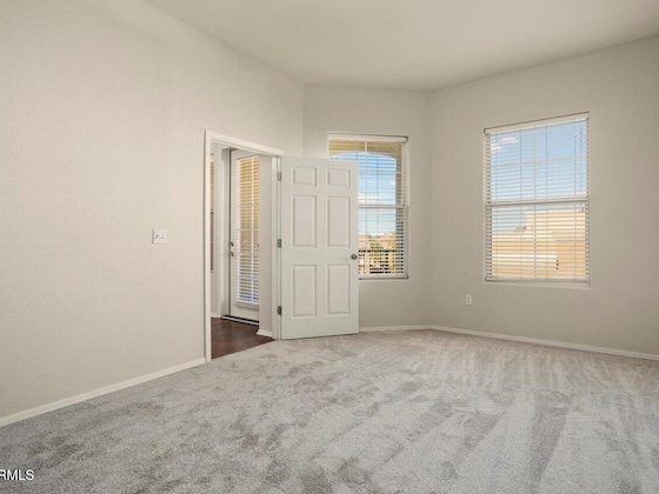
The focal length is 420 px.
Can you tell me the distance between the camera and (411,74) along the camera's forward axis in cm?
469

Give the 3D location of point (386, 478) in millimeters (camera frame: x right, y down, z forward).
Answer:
(254, 1030, 1856)

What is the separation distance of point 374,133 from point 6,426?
435 centimetres

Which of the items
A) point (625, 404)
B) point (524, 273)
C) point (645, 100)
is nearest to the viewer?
point (625, 404)

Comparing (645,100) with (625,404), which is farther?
(645,100)

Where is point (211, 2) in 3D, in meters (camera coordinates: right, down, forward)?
(-0.93, -1.92, 3.25)

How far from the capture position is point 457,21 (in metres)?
3.54

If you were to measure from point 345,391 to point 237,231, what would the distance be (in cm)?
355

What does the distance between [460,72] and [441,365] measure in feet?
10.4

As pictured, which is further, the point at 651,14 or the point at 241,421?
the point at 651,14

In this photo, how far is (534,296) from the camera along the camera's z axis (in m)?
4.47

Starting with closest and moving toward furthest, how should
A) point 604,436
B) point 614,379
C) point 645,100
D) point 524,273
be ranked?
point 604,436, point 614,379, point 645,100, point 524,273

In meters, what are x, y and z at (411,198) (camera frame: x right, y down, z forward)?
(1.01, -0.61, 5.17)

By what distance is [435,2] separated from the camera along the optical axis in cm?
326

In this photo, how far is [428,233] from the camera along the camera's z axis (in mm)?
5218

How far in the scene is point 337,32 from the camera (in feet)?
12.2

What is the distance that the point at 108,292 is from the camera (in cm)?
298

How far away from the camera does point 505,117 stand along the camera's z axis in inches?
184

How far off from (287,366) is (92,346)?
59.0 inches

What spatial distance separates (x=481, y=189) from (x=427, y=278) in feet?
4.08

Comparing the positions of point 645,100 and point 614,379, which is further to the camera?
point 645,100

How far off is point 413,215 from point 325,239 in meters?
1.22

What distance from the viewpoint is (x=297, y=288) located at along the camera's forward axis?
4.60 m
